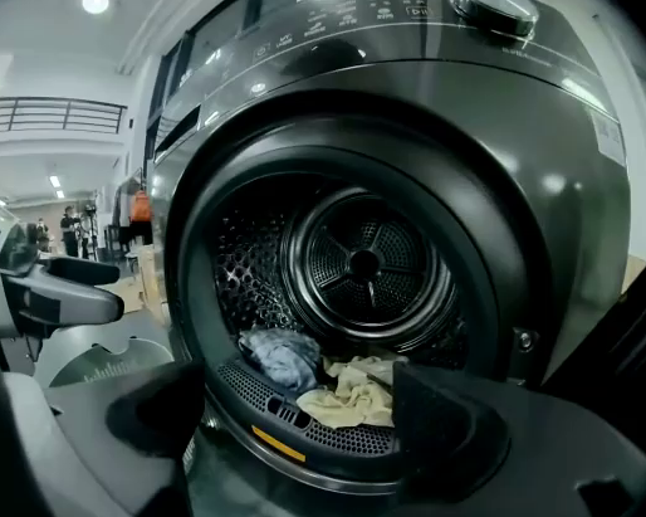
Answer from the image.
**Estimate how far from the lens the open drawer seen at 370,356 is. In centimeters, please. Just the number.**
No open drawer in this image.

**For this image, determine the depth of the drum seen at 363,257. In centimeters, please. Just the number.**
60.7

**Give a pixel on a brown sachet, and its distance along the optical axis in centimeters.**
Not found.

